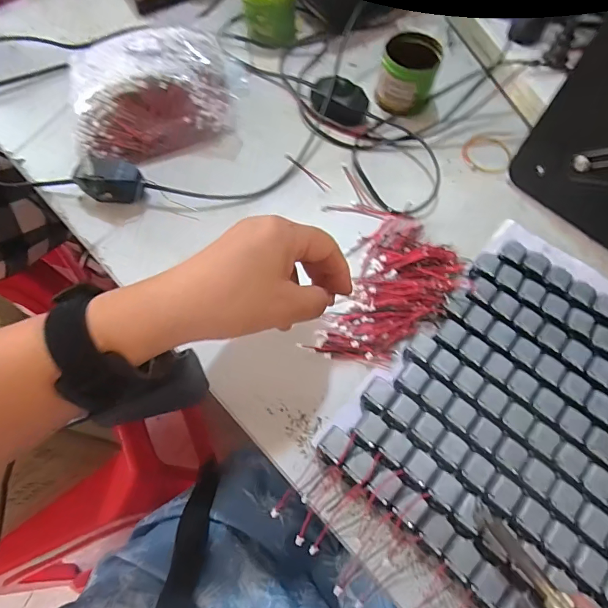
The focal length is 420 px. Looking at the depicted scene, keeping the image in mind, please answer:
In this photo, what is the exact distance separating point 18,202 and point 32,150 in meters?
0.24

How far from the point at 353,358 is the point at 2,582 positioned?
63.6 cm

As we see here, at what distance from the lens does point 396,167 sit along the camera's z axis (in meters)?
0.39

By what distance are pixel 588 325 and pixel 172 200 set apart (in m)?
0.35

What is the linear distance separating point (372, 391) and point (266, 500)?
23.2 cm

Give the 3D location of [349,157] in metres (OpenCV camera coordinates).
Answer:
(0.043, -0.139, 0.397)

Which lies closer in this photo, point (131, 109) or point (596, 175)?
point (596, 175)

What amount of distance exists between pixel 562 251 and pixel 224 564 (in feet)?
1.36

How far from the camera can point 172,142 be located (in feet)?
1.29

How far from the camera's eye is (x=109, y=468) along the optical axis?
1.873 feet

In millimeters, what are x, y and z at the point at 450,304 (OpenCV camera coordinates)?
(112, 0, 320)

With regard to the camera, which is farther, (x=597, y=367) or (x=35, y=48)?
(x=35, y=48)

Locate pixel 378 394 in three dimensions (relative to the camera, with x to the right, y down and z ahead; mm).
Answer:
(52, 64, 293)

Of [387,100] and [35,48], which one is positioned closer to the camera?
[387,100]

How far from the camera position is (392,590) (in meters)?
0.26

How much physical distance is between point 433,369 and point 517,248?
0.13 m

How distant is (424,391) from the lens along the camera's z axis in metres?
0.29

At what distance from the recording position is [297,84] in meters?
0.43

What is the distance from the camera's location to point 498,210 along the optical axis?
14.75 inches

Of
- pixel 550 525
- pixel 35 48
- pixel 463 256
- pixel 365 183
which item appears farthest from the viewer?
pixel 35 48

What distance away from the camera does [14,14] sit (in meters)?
0.49

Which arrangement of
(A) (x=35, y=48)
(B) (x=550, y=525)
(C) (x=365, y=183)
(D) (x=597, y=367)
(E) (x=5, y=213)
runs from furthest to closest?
(E) (x=5, y=213) > (A) (x=35, y=48) > (C) (x=365, y=183) > (D) (x=597, y=367) > (B) (x=550, y=525)

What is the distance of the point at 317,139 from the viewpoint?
40.1 cm
